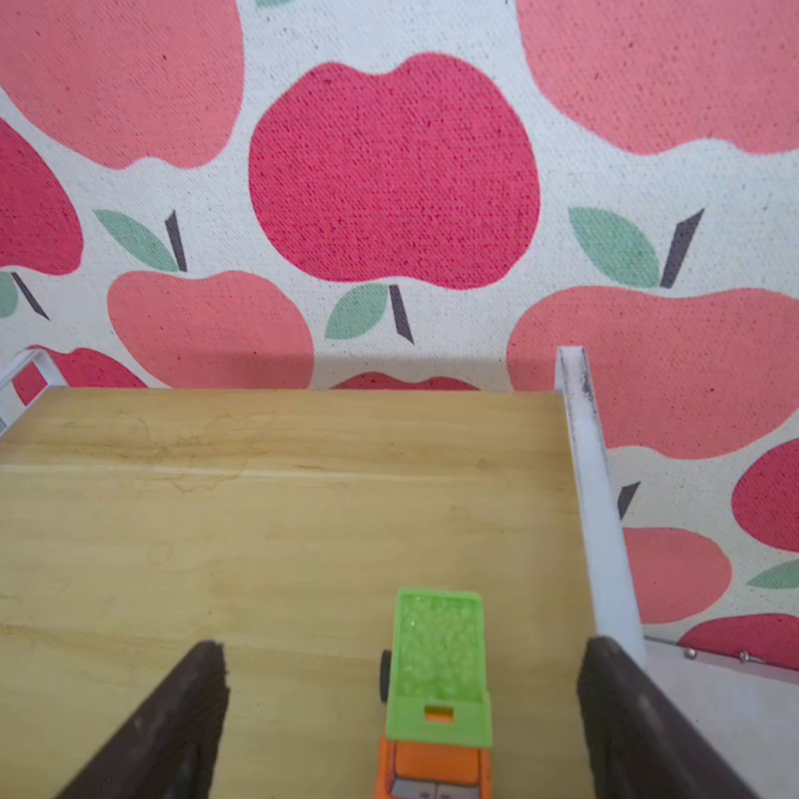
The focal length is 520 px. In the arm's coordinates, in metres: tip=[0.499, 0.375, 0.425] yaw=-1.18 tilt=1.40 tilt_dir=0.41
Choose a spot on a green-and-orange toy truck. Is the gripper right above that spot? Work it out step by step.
Green-and-orange toy truck: pixel (432, 793)
Going straight down, the gripper lands at: (418, 759)
Offset right in the picture: about 0.003 m
Offset up in the picture: about -0.004 m
Picture right, in the arm's axes = (cos(yaw), sin(yaw)) = (cos(-1.18), sin(-1.18)) = (0.381, -0.925)
Picture up, in the arm's axes = (-sin(yaw), cos(yaw)) = (0.925, 0.381)
Move = offset right * picture right + offset up * picture up = 0.003 * (0.381, -0.925) + (-0.004) * (0.925, 0.381) = (-0.003, -0.004) m
Target = tip + move = (0.499, 0.375) + (-0.003, -0.004) = (0.496, 0.371) m
Length of the move = sqrt((-0.003)^2 + (-0.004)^2) = 0.005 m
Lined up (within 0.02 m)? 0.005 < 0.02, so yes
